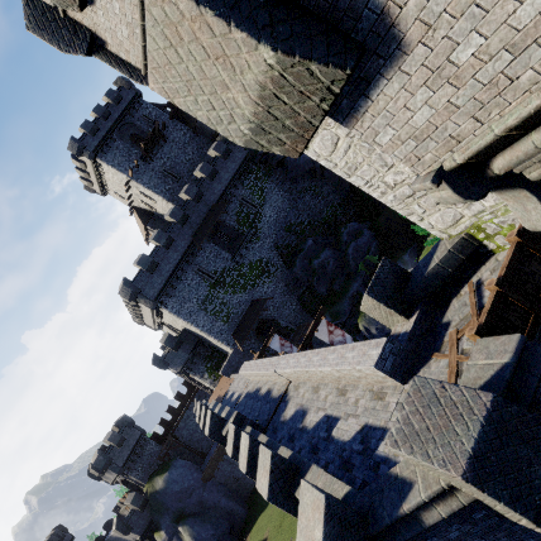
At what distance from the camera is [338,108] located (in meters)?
4.24

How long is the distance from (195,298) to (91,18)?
31.8 metres

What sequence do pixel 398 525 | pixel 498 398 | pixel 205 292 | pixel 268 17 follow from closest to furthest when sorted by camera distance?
1. pixel 268 17
2. pixel 498 398
3. pixel 398 525
4. pixel 205 292

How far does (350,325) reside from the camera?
1583 inches

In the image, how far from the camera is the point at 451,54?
3.33 metres

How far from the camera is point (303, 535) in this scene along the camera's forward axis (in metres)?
7.93

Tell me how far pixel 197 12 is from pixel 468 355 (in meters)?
9.16

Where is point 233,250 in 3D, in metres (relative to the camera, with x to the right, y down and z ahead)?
(-4.21, -1.96, 43.23)

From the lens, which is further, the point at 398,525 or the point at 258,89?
the point at 398,525

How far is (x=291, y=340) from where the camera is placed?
136ft

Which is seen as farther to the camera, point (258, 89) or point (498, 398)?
point (498, 398)

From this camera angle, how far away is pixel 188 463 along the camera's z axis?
4516cm

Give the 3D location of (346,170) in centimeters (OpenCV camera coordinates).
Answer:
(193, -260, 1123)

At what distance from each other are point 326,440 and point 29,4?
1526cm

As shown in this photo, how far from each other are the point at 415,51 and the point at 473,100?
617mm

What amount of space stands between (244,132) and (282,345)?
27.5m

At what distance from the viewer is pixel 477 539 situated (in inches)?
280

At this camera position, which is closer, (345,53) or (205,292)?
(345,53)

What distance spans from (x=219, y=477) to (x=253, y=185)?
33.0m

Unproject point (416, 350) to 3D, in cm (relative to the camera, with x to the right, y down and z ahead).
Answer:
(398, 228, 1163)

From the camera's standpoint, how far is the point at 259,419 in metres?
21.7

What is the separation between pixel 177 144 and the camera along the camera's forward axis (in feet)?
165

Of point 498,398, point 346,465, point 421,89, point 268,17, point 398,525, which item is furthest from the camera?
point 346,465
